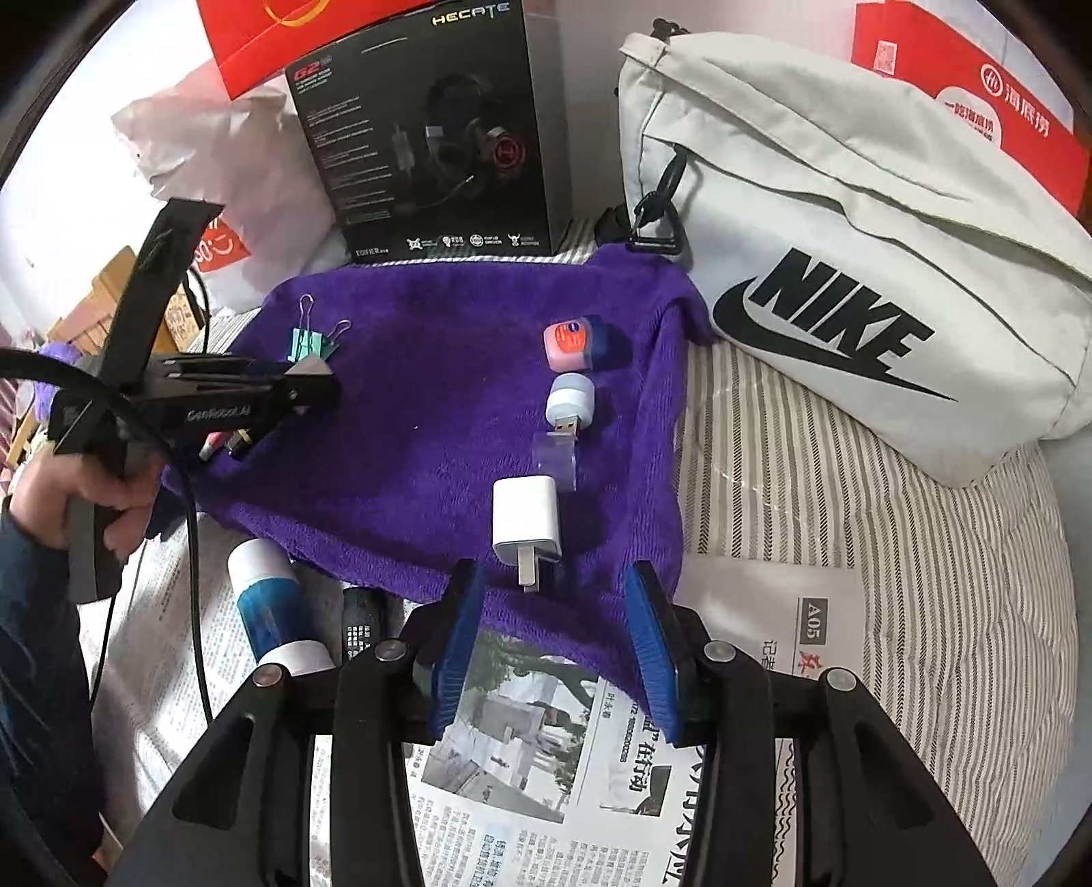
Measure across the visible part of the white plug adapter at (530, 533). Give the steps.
Physical size ≈ 2.5 cm
Edge pixels: (493, 536), (559, 531)
Apparent size = √((559 - 493)² + (536 - 531)²) = 66 px
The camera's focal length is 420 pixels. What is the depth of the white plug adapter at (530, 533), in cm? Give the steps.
Depth = focal length · physical size / apparent size = 420 · 2.5 / 66 = 15.9 cm
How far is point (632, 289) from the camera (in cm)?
23.5
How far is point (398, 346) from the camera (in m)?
0.267
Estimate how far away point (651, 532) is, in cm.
14.8
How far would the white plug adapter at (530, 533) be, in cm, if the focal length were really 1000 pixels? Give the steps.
Depth = focal length · physical size / apparent size = 1000 · 2.5 / 66 = 37.9 cm
